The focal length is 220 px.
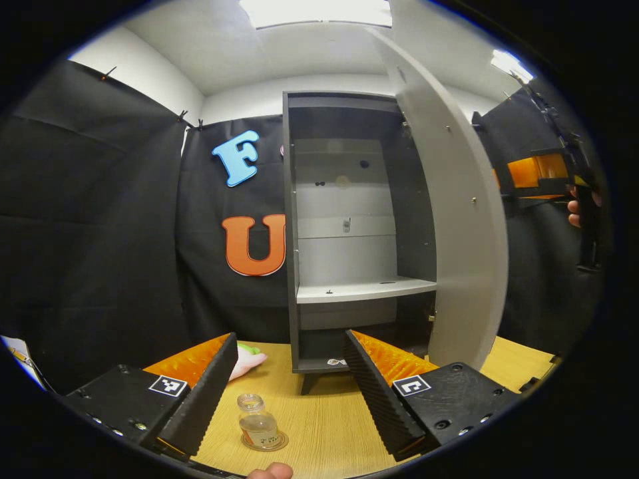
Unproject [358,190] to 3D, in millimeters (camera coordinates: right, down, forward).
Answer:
(138, -192, 716)

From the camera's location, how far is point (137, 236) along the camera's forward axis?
2.049 feet

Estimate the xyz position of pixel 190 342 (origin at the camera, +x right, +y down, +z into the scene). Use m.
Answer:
(-0.615, 0.577, 0.784)

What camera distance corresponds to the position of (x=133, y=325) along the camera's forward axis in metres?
0.543

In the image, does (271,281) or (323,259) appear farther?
(271,281)

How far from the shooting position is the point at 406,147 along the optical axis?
535 millimetres

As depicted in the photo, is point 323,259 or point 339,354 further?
point 323,259

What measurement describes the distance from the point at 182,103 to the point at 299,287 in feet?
6.264

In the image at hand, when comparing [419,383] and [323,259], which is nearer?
[419,383]

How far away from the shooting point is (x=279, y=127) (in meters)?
0.952

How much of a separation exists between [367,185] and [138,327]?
3.634 feet

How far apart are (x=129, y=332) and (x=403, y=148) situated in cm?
125.6

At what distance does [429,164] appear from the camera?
0.434 meters

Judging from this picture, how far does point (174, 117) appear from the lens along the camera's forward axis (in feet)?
2.447

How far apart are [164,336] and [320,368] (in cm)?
75.0

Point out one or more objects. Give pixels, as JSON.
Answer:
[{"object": "tabletop", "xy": [325, 426]}, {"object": "coaster", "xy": [276, 443]}]

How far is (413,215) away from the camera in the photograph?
1.888 ft

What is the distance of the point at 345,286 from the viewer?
55.2 centimetres
